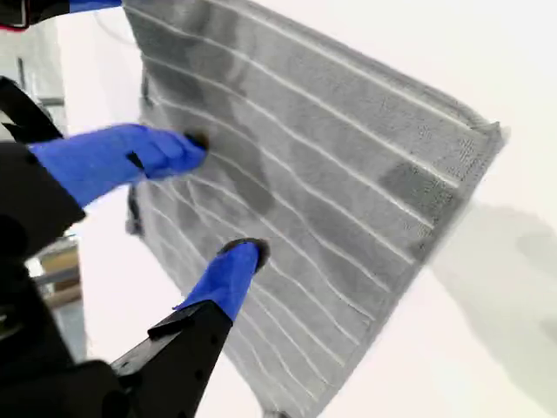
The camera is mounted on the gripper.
<question>The point at 338,20 is how far from the point at 525,190? Give it in cm.</question>
<answer>Roughly 12.2 centimetres</answer>
<question>Relative to the camera, is the point at 525,190 farther off than the point at 292,183? Write 1 for yes and 0 for no.</question>
<answer>0</answer>
<question>Which one's further back, the point at 524,145 or the point at 338,20?</question>
<answer>The point at 338,20</answer>
<question>How far off is the point at 188,284 from whoever took this picture? Give it in cm.</question>
<answer>Roughly 37.3 centimetres</answer>
